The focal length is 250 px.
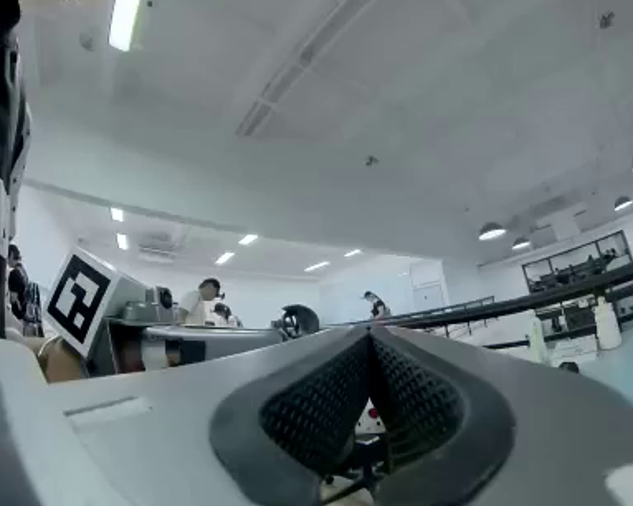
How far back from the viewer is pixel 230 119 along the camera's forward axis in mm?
2921

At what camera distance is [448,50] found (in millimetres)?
1961

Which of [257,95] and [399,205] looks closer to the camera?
[257,95]

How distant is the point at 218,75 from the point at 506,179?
5740 millimetres

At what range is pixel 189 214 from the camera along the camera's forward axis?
2.86 metres

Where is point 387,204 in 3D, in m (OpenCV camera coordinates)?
(1.327, -0.900, 4.490)

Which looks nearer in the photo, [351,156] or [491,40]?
[491,40]

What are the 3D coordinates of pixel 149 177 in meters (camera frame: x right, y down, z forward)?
(-1.939, -0.766, 2.610)

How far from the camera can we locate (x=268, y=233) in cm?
339.3

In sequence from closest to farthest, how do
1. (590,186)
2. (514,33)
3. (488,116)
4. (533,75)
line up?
(514,33), (533,75), (488,116), (590,186)

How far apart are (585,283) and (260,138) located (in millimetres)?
3812

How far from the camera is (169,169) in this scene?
8.955ft

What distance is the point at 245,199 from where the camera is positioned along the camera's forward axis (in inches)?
126.66

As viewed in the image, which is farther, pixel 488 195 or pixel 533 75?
pixel 488 195

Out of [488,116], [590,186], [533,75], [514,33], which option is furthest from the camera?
[590,186]

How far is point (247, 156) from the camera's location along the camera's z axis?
126.83 inches

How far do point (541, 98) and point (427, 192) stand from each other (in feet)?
9.90

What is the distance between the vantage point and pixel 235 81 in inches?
93.69

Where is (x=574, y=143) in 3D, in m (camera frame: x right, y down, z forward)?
(5.029, -1.967, 2.950)

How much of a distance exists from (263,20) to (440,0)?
1756 millimetres

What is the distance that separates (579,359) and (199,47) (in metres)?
3.54

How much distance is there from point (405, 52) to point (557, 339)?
297.5 centimetres

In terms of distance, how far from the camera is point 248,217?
3.24 meters
